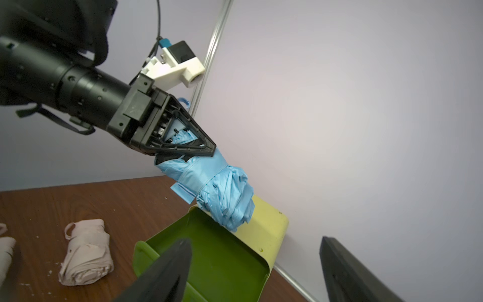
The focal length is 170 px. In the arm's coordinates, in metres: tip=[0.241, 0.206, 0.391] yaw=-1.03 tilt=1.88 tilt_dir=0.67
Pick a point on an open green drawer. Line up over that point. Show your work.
Open green drawer: at (217, 256)
Going straight down, the gripper lands: below the image
Error right in the image: about 0.014 m
Error up in the image: about 0.240 m
Image right, in the arm's axes = (cos(yaw), sin(yaw)) = (cos(-1.03), sin(-1.03)) = (0.515, -0.857)
Image up, in the arm's axes = (-sin(yaw), cos(yaw)) = (0.857, 0.515)
Move = error right * image right + error up * image up = 0.014 * (0.515, -0.857) + 0.240 * (0.857, 0.515) = (0.213, 0.112) m
New position = tip + move = (0.241, 0.206) + (0.213, 0.112) = (0.454, 0.318) m
Length of the move = sqrt(0.213^2 + 0.112^2) = 0.241 m
Lined up before the move (within 0.02 m)? 0.241 >= 0.02, so no
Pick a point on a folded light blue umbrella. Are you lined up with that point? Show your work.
Folded light blue umbrella: at (224, 193)
Going straight down, the gripper lands: below the image
Error right in the image: about -0.020 m
Error up in the image: about 0.120 m
Image right, in the arm's axes = (cos(yaw), sin(yaw)) = (cos(-1.03), sin(-1.03)) = (0.515, -0.857)
Image up, in the arm's axes = (-sin(yaw), cos(yaw)) = (0.857, 0.515)
Move = error right * image right + error up * image up = -0.020 * (0.515, -0.857) + 0.120 * (0.857, 0.515) = (0.093, 0.079) m
New position = tip + move = (0.241, 0.206) + (0.093, 0.079) = (0.334, 0.285) m
Length of the move = sqrt(0.093^2 + 0.079^2) = 0.122 m
Lined up (within 0.02 m)? 0.122 >= 0.02, so no
